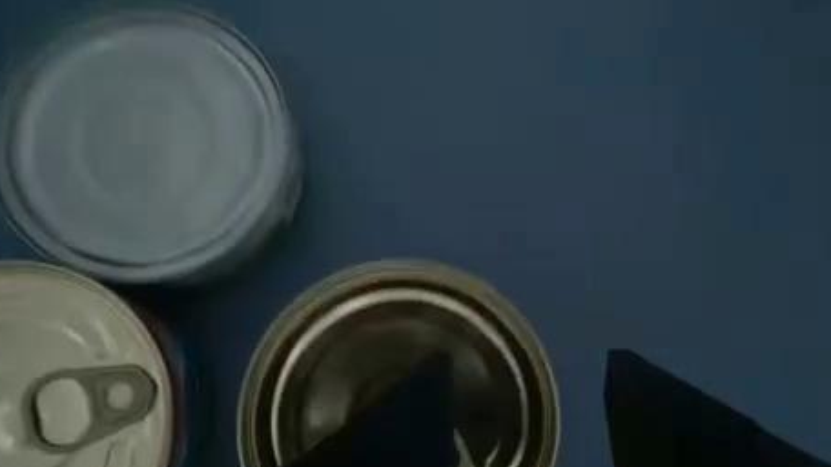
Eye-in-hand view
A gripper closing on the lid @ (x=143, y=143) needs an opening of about 83mm.
